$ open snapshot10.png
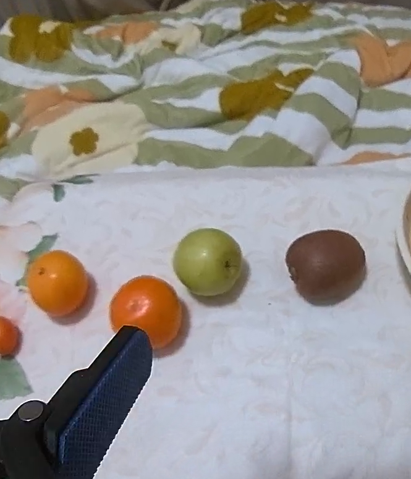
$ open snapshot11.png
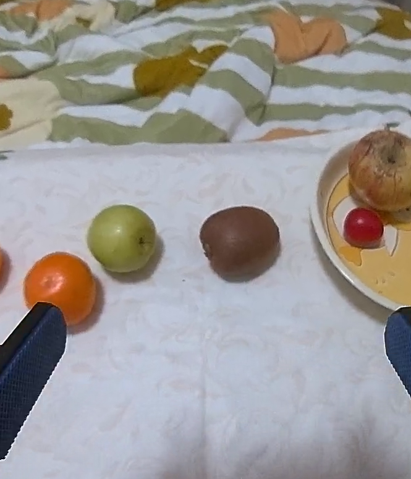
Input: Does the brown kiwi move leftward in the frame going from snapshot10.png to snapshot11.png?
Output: Yes
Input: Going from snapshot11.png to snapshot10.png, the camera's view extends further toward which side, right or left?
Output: Left
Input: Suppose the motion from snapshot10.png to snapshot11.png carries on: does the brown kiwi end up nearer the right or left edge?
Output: Left
